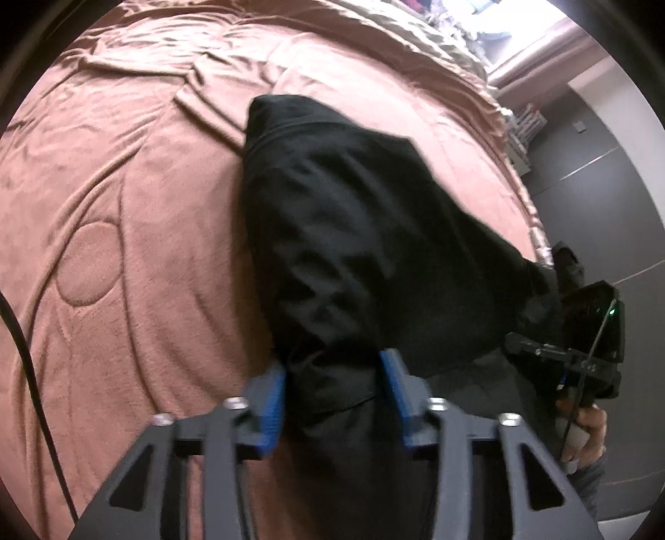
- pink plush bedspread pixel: 125,249
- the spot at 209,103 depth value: 6.4 inches
